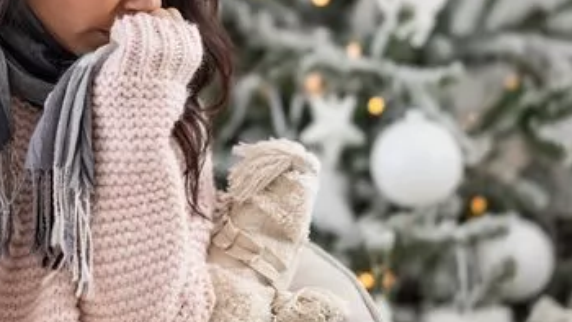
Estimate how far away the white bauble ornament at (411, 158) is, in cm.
301.0
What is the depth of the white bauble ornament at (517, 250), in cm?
319.9
